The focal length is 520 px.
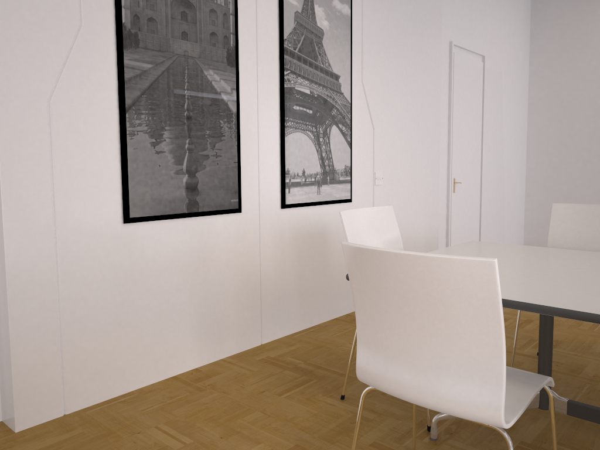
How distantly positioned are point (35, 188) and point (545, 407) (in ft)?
7.84

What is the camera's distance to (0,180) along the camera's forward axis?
2185 mm

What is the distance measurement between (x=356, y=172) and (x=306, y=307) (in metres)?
1.13

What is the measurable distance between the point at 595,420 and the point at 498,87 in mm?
5217

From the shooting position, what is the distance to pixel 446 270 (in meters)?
1.34

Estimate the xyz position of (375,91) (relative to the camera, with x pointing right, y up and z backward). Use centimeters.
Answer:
(61, 100, -420)

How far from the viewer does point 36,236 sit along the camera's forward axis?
2305 mm

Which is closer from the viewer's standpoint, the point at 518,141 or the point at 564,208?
the point at 564,208

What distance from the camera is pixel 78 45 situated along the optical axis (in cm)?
240

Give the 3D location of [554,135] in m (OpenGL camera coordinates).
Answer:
(3.48, 1.07, -7.11)

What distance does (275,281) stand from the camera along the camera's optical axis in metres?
3.46

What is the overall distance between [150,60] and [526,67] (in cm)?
611

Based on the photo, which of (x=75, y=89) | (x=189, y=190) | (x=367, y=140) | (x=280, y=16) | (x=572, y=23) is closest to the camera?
(x=75, y=89)

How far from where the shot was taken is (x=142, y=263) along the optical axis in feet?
8.87

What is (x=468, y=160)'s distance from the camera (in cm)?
591

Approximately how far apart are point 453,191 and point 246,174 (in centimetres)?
317

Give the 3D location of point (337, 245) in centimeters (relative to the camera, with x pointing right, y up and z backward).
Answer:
(29, -24, -394)

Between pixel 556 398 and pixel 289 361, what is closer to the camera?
pixel 556 398

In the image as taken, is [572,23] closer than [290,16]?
No

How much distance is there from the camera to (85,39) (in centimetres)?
242

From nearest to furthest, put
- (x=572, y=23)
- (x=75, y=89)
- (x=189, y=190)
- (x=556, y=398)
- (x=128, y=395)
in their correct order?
(x=556, y=398) → (x=75, y=89) → (x=128, y=395) → (x=189, y=190) → (x=572, y=23)

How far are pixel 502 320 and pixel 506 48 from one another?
6.18 metres

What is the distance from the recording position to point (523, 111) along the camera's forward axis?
23.6ft
